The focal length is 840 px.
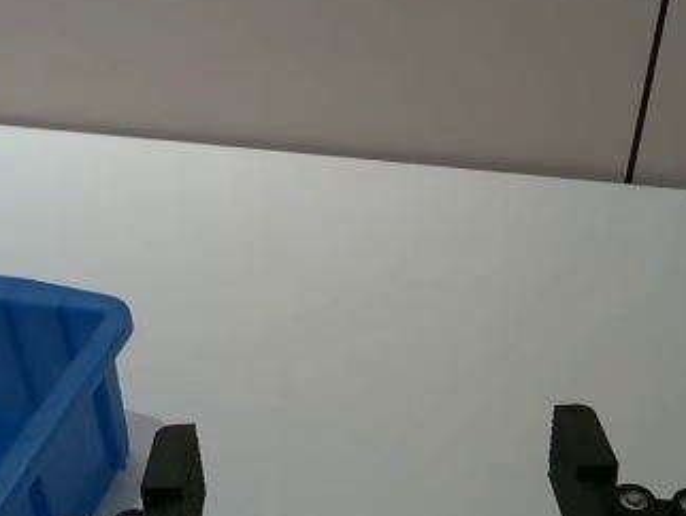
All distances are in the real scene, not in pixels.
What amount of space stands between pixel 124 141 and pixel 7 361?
0.871 feet

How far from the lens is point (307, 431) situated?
0.367 meters

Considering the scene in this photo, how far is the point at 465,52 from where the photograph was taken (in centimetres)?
51.4

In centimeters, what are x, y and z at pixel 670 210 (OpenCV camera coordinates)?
(20.0, -2.9, 50.9)

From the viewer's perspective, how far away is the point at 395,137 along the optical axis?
0.558 m

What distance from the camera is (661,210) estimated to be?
0.509m

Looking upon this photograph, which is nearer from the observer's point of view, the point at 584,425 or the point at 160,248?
the point at 584,425

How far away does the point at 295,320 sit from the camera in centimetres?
42.7

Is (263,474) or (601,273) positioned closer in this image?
(263,474)

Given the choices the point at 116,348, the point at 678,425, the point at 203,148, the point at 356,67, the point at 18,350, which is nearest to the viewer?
the point at 116,348

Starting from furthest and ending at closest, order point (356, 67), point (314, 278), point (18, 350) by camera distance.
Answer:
point (356, 67) > point (314, 278) > point (18, 350)

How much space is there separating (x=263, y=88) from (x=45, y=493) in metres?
0.335

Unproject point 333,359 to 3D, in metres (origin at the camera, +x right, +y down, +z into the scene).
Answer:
(-0.004, 0.048, 0.403)

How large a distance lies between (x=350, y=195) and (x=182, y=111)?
14.3 cm

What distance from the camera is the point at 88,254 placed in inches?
18.62

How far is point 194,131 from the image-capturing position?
587 millimetres

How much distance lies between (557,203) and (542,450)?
201 mm

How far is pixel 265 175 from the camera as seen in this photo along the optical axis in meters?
0.543

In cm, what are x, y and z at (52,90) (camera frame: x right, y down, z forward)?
(-20.5, -11.8, 58.9)

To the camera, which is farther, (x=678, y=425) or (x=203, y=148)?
(x=203, y=148)

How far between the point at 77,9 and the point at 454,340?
1.102ft

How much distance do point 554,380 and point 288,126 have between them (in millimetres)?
268

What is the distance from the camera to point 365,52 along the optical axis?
0.527m
